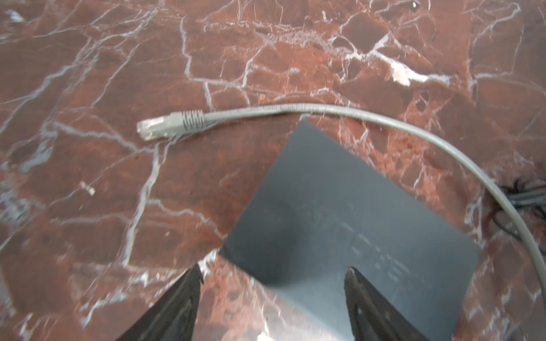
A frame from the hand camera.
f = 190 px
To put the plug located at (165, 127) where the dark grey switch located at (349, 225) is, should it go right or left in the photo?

right

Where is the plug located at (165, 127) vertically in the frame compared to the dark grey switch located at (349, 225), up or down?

up

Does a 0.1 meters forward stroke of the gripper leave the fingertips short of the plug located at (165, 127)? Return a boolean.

False

